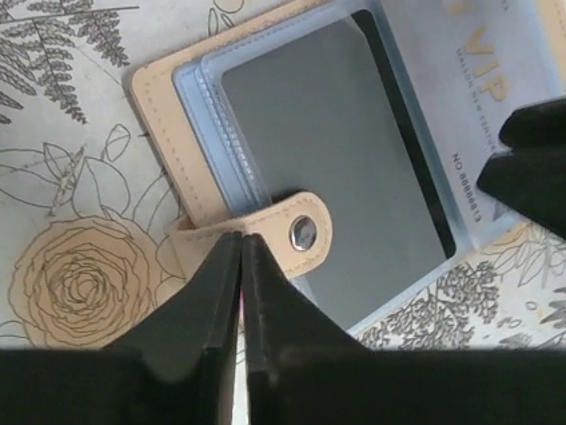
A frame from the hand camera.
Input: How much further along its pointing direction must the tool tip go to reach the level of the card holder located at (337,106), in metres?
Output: 0.043 metres.
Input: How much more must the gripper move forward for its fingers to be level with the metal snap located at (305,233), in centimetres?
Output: 1.1 centimetres.
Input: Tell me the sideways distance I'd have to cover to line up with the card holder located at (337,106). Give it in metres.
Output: Right by 0.028 metres.
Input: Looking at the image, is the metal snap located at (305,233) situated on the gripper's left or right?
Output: Right.
